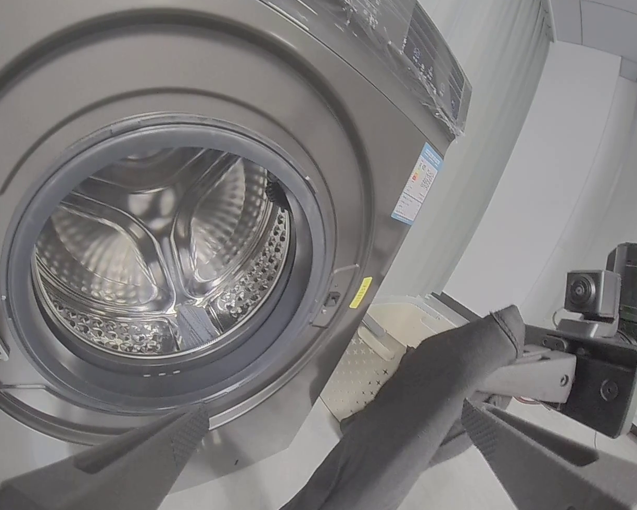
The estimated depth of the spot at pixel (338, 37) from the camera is 18.9 centimetres.
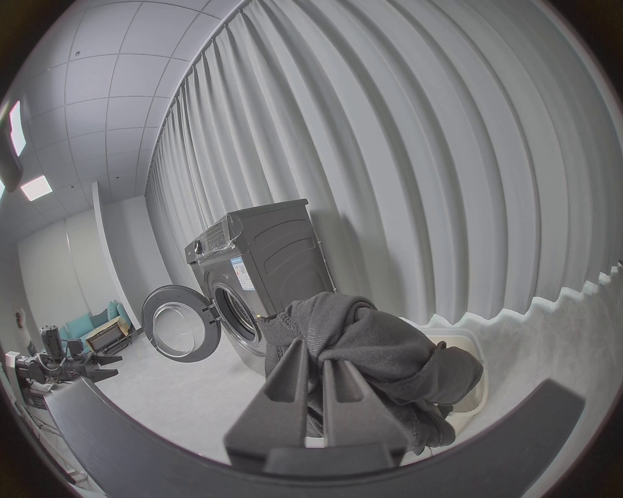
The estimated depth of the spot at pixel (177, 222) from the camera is 206.4 centimetres.
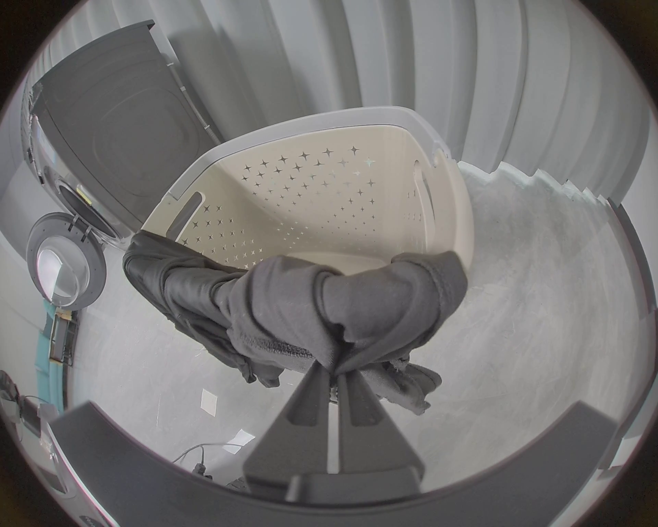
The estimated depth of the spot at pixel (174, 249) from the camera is 22.8 centimetres.
